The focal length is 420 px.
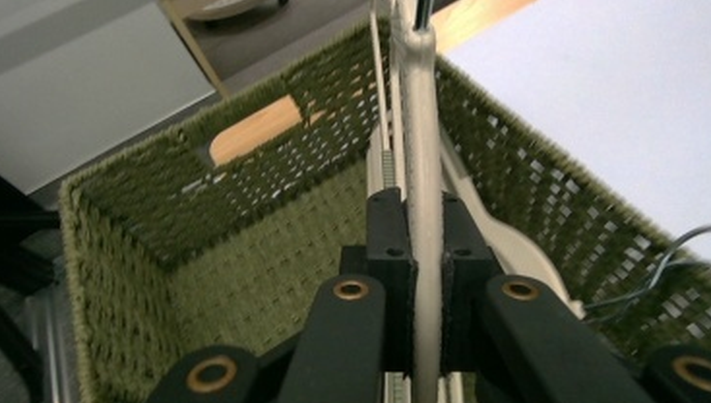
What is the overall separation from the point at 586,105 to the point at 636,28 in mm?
123

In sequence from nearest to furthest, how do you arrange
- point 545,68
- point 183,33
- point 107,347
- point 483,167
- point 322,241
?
point 107,347 < point 483,167 < point 322,241 < point 545,68 < point 183,33

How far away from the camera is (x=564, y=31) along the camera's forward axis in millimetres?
428

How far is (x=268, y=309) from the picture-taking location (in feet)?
1.06

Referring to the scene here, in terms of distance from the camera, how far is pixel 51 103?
1.20 meters

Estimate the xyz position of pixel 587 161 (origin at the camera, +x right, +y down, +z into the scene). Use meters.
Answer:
(0.190, -0.032, 0.335)

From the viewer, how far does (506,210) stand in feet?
0.95

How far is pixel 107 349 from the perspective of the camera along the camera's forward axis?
0.22 metres

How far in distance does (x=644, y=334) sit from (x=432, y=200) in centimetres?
21.2

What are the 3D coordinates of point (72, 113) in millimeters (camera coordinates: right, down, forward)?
(-826, -258, 1239)

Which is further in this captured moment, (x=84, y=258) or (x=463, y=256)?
(x=84, y=258)

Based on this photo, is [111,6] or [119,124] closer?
[111,6]

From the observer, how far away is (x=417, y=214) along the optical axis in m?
0.08

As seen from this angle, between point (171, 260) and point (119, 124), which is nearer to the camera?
point (171, 260)

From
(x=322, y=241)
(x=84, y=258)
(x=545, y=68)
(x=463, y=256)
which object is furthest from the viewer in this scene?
(x=545, y=68)

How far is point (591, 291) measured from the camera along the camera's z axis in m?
0.24

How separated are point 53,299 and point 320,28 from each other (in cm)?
125.2

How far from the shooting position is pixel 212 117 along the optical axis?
29.5 centimetres

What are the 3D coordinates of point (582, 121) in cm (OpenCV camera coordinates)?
(19.8, -7.0, 35.9)

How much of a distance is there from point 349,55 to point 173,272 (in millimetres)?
233

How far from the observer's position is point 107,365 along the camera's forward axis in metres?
0.21

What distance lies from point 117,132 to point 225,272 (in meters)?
1.22

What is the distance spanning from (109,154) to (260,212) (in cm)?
124.6
